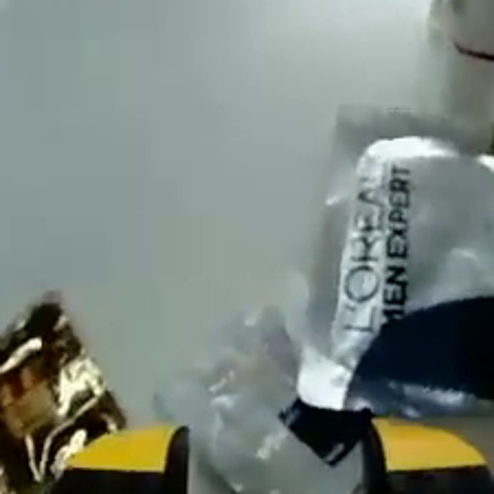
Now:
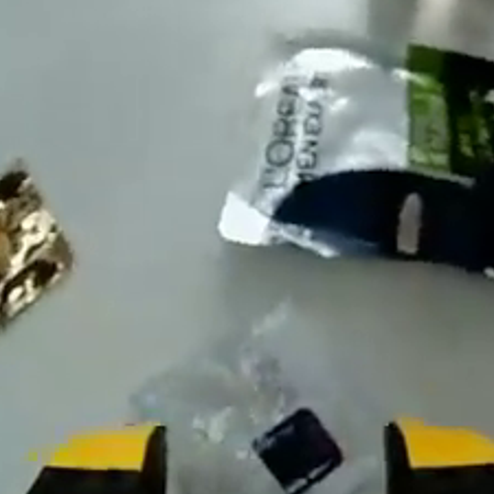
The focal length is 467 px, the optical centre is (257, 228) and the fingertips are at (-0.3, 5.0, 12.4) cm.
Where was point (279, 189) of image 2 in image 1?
[364, 333]
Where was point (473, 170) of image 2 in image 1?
out of view
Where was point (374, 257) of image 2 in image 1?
[473, 413]
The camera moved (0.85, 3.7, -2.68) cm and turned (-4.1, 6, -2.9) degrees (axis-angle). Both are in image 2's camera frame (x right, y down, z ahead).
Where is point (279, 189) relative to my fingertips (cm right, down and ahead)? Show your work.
Same point in image 1: (364, 333)
Lens distortion: small
With the camera's turn undone = (364, 333) rotated by (4.1, -6, 2.9) degrees = (308, 301)
Shift in y = 301 - 189 = 112 px
Pixels from centre = 301 - 228 = 73 px
Depth = (focal length * move down - pixels from centre * move ahead) / shift = (467 * 3.7 - 73 * (-2.68)) / 112 = (1727.9 - (-195.64)) / 112 = 1923.54 / 112 = 17.2 cm
Right of the camera = (x - centre x) * depth / focal length = (279 - 257) * 17.2 / 467 = 0.8 cm
Down from the camera = (y - centre y) * depth / focal length = (189 - 228) * 17.2 / 467 = -1.4 cm
Offset = (right, down, depth) - fingertips = (0.8, -1.4, 17.2) - (-0.3, 5.0, 12.4) = (1.1, -6.4, 4.8) cm
Between the fingers? no
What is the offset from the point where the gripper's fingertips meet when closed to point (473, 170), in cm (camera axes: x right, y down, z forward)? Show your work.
Same point in image 1: out of view, so can't triangulate
Depth ≈ 16.7 cm
Right of the camera ≈ 8.4 cm
Down from the camera ≈ -2.3 cm
Offset = (right, down, depth) - fingertips = (8.4, -2.3, 16.7) - (-0.3, 5.0, 12.4) = (8.7, -7.3, 4.3) cm
Between the fingers? no
